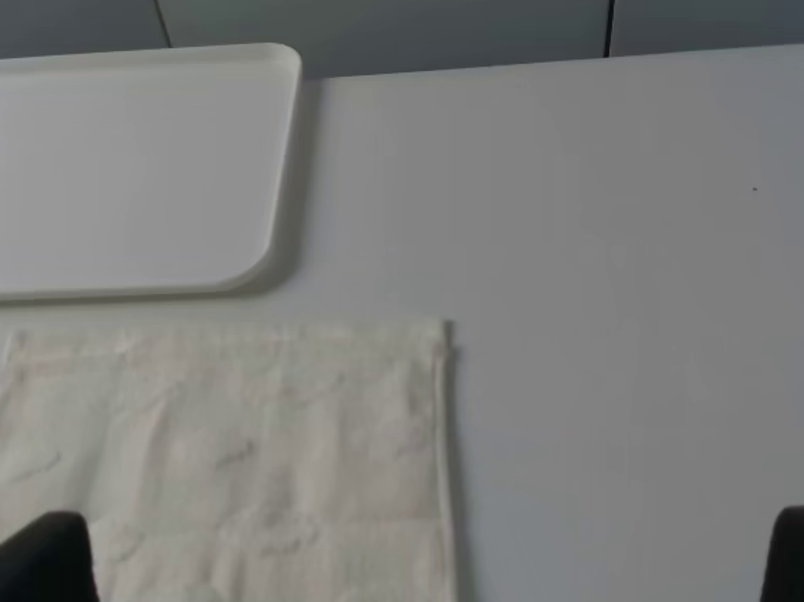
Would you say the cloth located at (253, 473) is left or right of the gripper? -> left
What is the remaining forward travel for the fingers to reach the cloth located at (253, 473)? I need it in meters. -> 0.260
